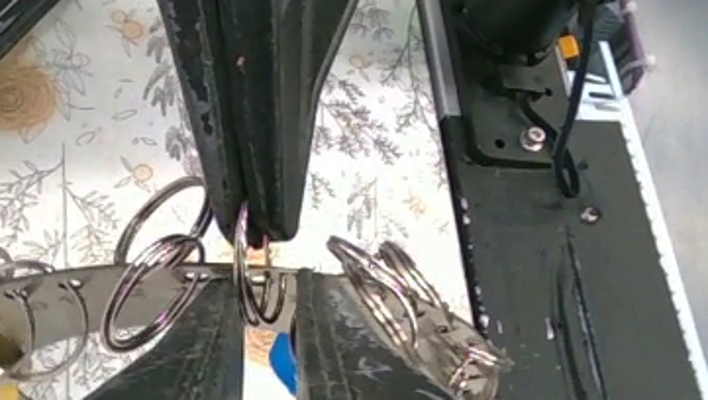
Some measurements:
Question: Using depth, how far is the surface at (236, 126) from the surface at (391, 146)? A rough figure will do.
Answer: The distance of the surface at (236, 126) from the surface at (391, 146) is about 35 cm.

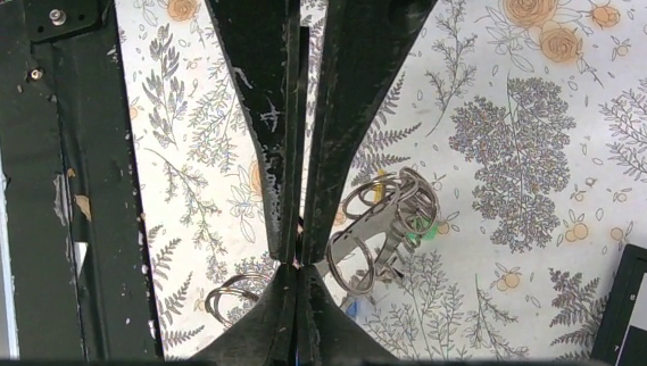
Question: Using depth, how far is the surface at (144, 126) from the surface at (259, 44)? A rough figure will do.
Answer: The distance of the surface at (144, 126) from the surface at (259, 44) is about 34 cm.

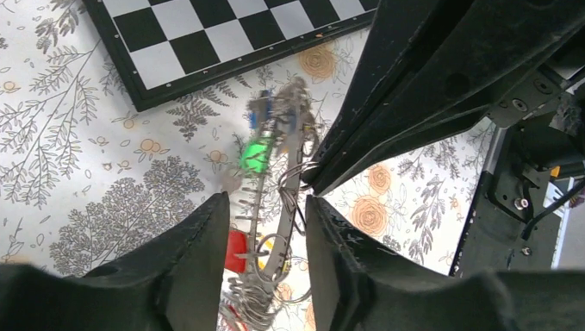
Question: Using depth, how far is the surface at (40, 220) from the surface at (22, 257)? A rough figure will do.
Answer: The distance of the surface at (40, 220) from the surface at (22, 257) is about 3 cm.

